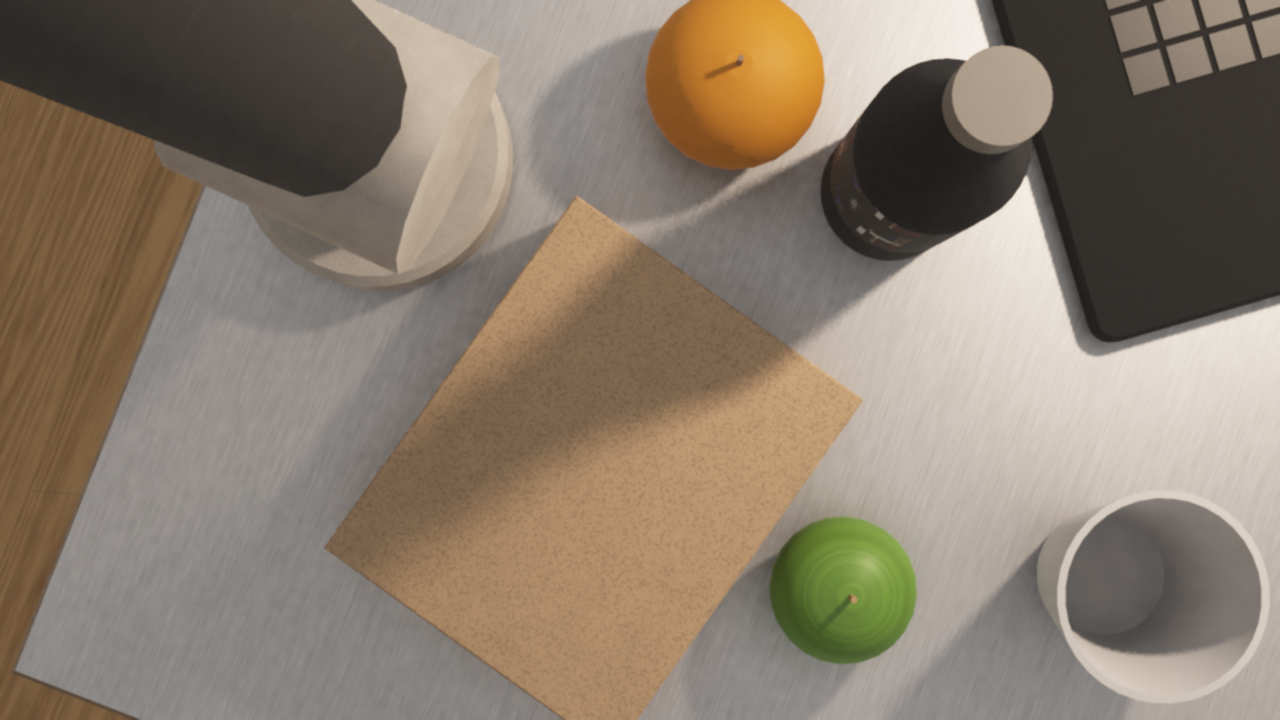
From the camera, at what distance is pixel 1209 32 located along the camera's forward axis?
740mm

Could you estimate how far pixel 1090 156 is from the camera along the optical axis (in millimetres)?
738

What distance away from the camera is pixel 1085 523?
0.661m

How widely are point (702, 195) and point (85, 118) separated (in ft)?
2.833

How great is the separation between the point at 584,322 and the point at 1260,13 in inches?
12.54

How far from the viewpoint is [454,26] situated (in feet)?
2.465

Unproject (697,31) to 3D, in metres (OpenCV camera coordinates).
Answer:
(0.023, -0.130, 0.688)

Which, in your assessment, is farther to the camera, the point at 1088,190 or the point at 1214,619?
the point at 1088,190

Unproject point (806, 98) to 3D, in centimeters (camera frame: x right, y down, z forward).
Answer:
(6.6, -10.4, 69.5)

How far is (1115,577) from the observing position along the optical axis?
74.1cm

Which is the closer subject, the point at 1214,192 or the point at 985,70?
the point at 985,70

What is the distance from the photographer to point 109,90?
1.145ft

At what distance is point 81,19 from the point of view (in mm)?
301

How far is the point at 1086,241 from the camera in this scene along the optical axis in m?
0.737

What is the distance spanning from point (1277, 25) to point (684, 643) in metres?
0.362

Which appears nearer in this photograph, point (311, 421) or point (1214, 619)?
point (1214, 619)

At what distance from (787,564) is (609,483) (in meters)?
0.080
